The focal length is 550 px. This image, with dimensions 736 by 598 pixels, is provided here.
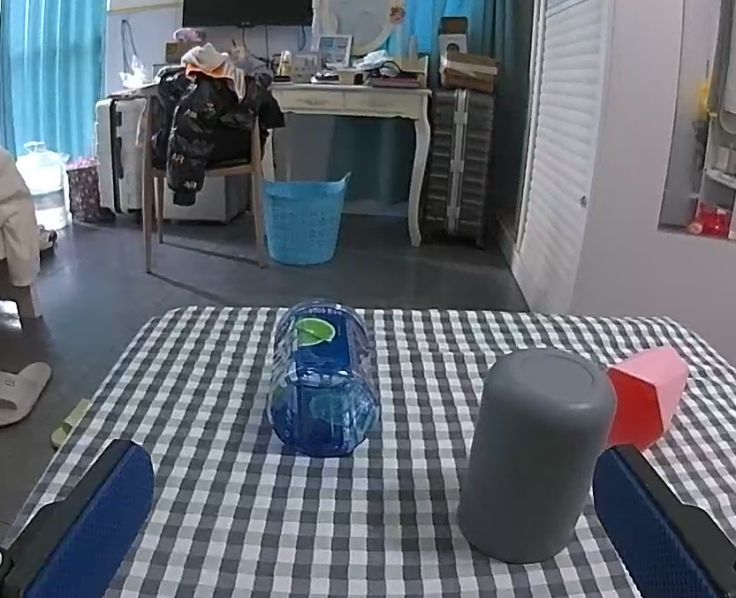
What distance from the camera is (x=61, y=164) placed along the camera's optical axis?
2.526 metres

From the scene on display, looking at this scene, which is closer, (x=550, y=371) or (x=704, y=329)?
(x=550, y=371)

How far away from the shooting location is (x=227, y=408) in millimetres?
382

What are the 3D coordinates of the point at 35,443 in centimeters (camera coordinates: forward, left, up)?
(103.4, 75.0, -32.9)

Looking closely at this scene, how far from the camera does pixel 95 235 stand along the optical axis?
2.412 m

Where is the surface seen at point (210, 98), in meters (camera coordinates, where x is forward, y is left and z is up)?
(1.638, 0.513, 0.651)

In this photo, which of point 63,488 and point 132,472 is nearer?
point 132,472

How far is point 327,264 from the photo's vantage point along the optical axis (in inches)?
85.99

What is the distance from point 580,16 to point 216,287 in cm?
151.1

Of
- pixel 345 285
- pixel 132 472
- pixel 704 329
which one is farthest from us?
pixel 345 285

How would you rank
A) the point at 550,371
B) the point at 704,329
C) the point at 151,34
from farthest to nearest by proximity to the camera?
the point at 151,34 > the point at 704,329 > the point at 550,371

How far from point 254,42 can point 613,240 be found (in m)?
2.167

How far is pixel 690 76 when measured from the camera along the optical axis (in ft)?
3.704

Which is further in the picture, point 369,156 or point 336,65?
point 369,156

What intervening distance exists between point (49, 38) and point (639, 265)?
3.464 m

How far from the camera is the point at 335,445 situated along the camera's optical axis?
33.7cm

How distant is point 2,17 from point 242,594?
3.914 m

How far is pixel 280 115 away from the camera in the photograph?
2137 millimetres

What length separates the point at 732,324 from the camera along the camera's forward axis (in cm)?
130.6

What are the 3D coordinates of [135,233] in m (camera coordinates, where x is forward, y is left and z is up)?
(2.443, 1.119, 0.312)

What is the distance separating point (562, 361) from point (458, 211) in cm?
221.9

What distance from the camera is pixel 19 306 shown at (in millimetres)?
1538

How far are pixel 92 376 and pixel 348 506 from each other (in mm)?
1254
